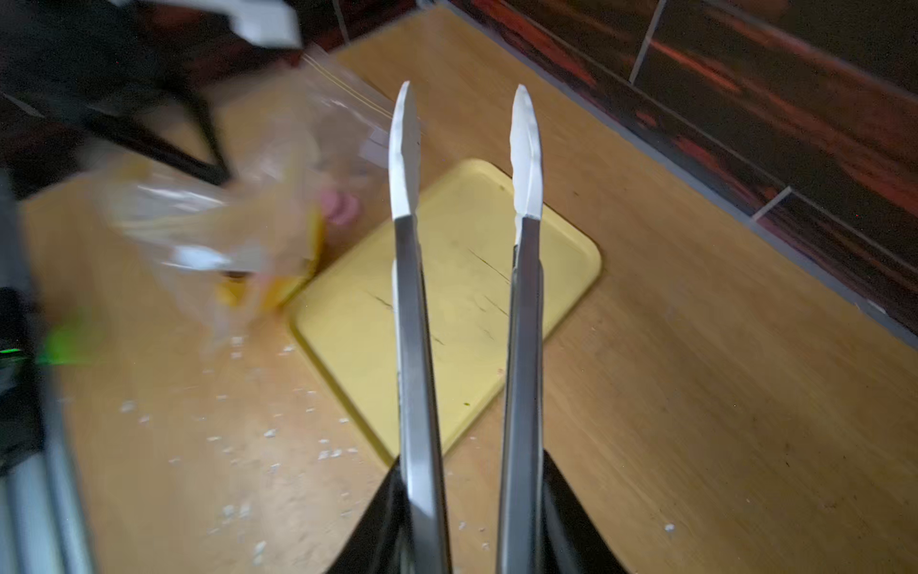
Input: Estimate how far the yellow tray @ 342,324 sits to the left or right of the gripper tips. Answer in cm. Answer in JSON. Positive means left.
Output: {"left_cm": 13.5}
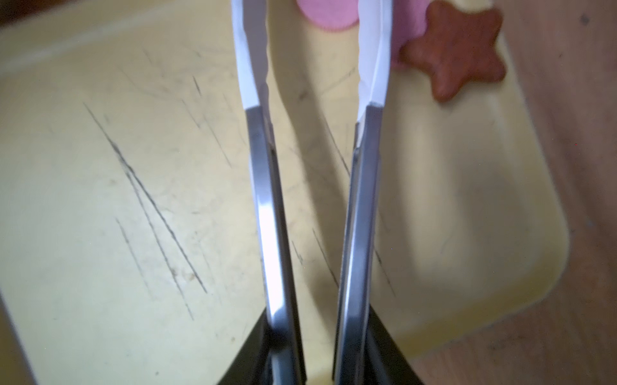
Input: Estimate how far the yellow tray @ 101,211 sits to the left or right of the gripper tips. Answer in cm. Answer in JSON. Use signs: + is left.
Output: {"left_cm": 11.5}
